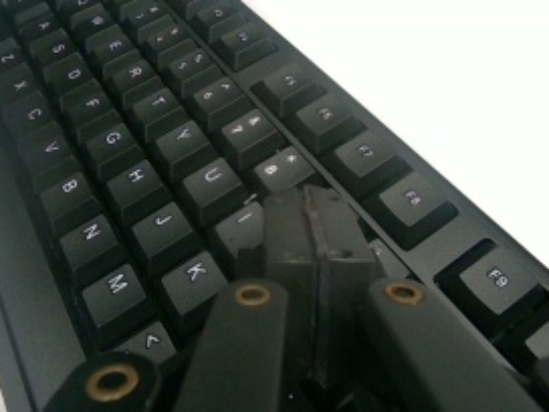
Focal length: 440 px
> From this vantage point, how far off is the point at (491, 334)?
Roughly 4.0 inches from the viewpoint.
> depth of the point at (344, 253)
The camera is 3.0 inches from the point at (344, 253).
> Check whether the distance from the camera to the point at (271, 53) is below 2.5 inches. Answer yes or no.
no
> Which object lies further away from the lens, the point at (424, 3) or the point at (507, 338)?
The point at (424, 3) lies farther out.
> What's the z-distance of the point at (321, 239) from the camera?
I'd say 3.1 inches.
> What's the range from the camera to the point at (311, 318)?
About 3.1 inches.
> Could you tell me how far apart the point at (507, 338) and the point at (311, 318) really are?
Around 2.1 inches.
